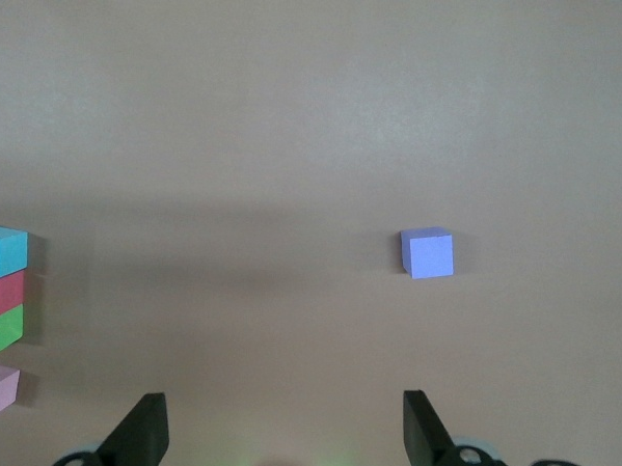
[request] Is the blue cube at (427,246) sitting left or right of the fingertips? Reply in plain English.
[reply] Horizontally, the blue cube at (427,246) is offset from the gripper to the right.
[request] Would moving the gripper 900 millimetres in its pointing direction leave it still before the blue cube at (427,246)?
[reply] no
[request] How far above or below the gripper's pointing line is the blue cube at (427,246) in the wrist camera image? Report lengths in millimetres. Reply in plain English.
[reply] To bring the jaws onto the blue cube at (427,246) vertically in the wrist view, the gripper should travel 19 millimetres up.
